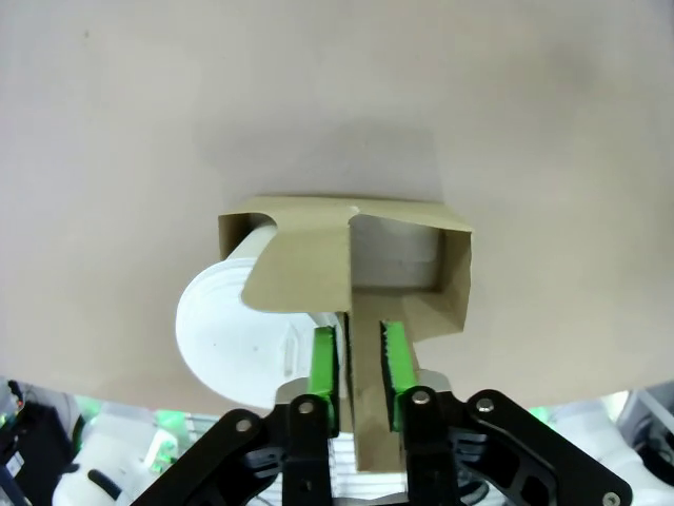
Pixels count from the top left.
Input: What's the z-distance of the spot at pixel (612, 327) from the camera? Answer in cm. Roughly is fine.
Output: 38 centimetres
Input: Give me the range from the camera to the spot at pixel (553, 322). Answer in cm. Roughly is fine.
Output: 38 centimetres
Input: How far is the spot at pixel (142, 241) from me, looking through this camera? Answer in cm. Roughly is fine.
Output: 35 centimetres
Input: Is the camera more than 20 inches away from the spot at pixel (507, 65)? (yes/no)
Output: No
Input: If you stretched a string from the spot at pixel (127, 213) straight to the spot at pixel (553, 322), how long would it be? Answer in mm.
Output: 467 millimetres
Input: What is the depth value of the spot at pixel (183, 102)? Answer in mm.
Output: 313 millimetres
